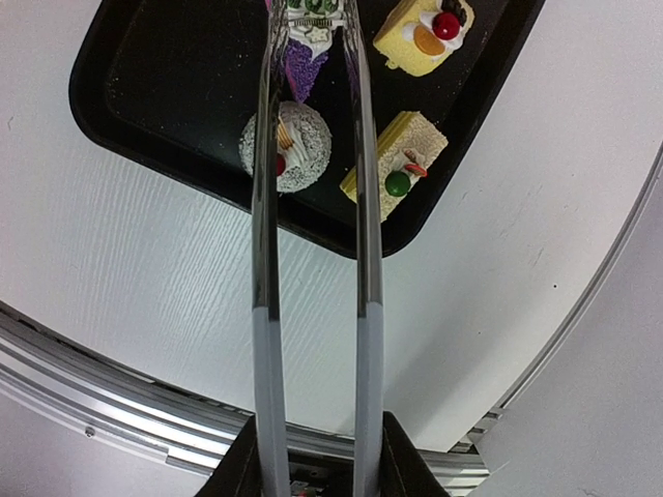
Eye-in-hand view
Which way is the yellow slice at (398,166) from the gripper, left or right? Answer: right
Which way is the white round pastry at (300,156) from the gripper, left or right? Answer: left
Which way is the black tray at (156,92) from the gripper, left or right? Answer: left
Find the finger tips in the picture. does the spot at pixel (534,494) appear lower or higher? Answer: Lower.
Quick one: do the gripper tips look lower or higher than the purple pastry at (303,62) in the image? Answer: Lower.
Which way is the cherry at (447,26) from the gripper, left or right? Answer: right
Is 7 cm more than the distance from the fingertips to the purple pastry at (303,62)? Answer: No.
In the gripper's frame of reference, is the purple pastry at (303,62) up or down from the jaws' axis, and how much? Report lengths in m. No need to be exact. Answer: up by 0.10
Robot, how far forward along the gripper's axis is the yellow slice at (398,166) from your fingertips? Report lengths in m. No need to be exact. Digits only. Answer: 0.13
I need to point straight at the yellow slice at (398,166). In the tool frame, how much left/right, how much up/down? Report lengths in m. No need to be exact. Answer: right by 0.04, up by 0.04
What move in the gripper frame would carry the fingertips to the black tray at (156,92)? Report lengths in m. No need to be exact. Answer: left by 0.10, up by 0.09, forward by 0.16
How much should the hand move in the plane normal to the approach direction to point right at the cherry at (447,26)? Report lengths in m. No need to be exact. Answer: right by 0.06, up by 0.12
